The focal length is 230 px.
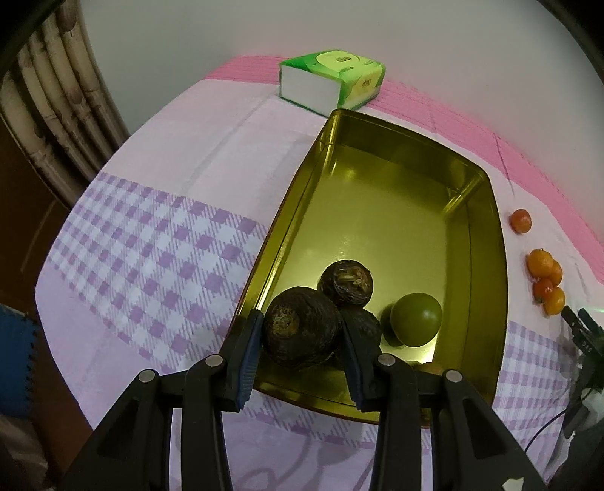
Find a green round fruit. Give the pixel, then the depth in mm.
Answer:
[416, 319], 133 mm

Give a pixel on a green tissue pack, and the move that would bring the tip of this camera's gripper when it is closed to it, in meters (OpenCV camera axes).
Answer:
(332, 81), offset (0.036, -0.235, 0.080)

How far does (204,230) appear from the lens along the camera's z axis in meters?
0.182

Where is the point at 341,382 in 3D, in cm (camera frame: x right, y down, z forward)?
(2.8, 8.6, 14.2)

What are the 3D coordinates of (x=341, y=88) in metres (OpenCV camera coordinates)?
(0.047, -0.192, 0.214)

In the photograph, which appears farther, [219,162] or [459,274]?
[219,162]

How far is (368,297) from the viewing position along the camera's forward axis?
15.0 centimetres

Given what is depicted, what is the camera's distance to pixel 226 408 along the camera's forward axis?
0.063 metres

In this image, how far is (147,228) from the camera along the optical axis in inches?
7.16

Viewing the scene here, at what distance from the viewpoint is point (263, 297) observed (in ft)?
0.520

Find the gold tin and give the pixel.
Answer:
(487, 264)

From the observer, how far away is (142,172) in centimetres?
21.0

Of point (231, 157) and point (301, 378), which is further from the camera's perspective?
point (231, 157)

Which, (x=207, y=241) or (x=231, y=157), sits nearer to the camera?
(x=207, y=241)

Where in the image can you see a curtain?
(57, 105)

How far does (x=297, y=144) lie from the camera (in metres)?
0.229

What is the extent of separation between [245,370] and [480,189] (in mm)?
260

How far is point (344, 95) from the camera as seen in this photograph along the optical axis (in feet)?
0.731

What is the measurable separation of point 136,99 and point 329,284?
93.6 cm

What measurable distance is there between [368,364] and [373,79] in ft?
1.123

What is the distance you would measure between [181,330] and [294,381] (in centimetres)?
8.8

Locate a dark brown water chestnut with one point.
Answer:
[300, 327]
